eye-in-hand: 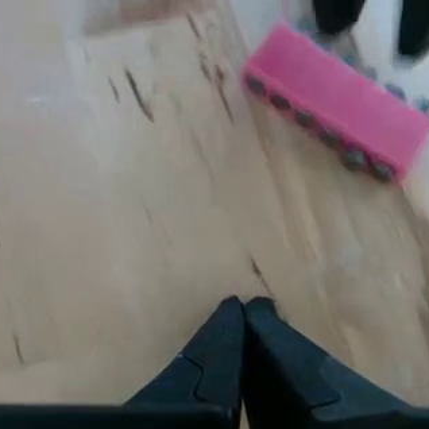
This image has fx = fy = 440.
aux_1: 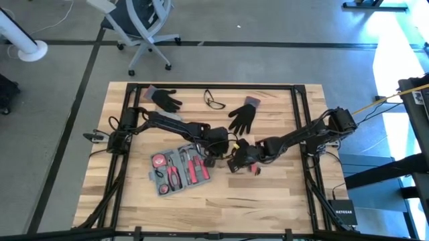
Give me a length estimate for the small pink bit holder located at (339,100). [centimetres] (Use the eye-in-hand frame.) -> 4.8
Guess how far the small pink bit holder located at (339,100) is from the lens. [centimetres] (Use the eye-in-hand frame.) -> 10.6
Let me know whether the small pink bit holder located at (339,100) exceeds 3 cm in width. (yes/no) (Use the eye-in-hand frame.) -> no
